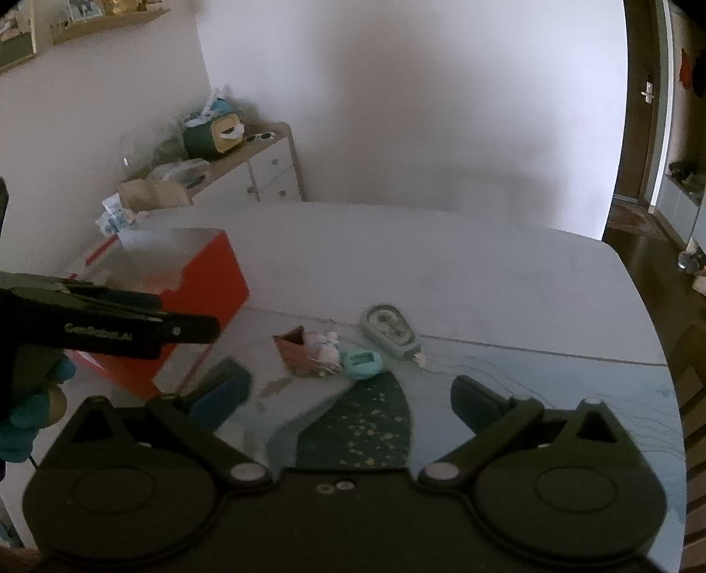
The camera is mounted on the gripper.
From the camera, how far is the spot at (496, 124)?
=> 35.7 in
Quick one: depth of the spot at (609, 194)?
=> 34.4 in
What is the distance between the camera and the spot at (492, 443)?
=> 2.5 in
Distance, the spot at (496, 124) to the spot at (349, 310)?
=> 36.9 in
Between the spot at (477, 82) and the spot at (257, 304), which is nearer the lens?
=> the spot at (257, 304)
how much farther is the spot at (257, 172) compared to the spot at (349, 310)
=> 25.0 in
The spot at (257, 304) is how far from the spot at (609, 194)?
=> 49.1 in
